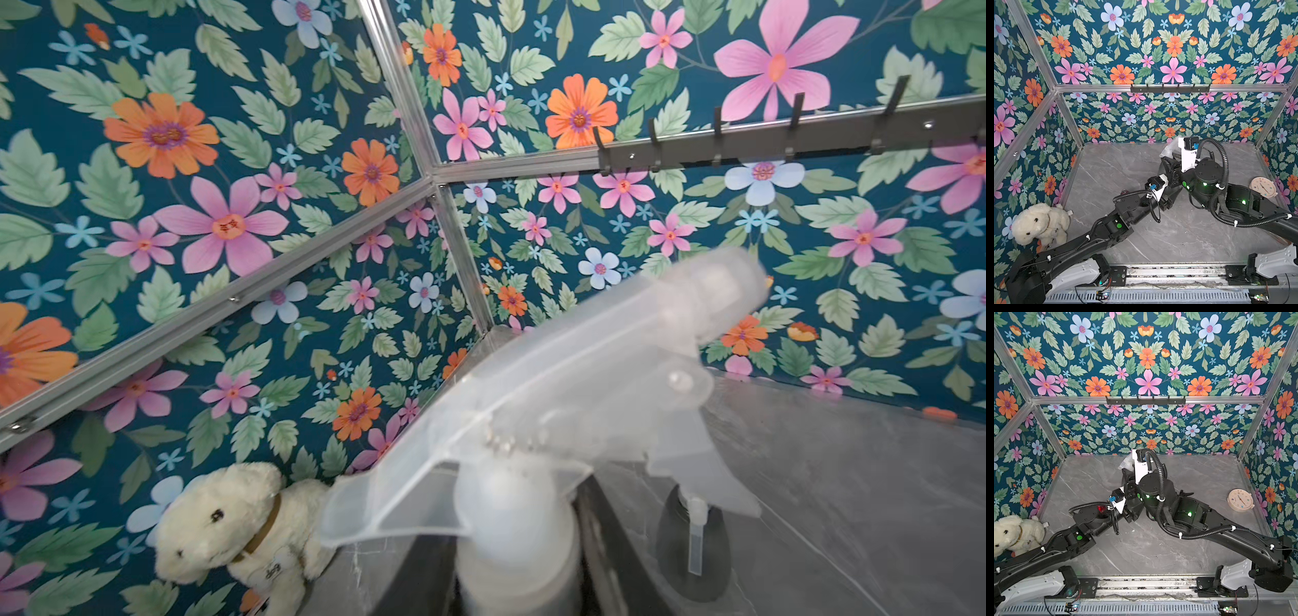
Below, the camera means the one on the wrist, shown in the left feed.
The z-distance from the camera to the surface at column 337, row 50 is 0.586 meters.
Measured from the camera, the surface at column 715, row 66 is 0.420 meters away.
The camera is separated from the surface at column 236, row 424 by 0.519 meters.
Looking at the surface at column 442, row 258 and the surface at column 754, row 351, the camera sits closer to the surface at column 754, row 351.
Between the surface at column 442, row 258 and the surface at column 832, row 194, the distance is 0.703 meters.
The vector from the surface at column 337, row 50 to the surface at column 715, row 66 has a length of 0.579 meters.
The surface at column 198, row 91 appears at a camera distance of 0.447 meters.
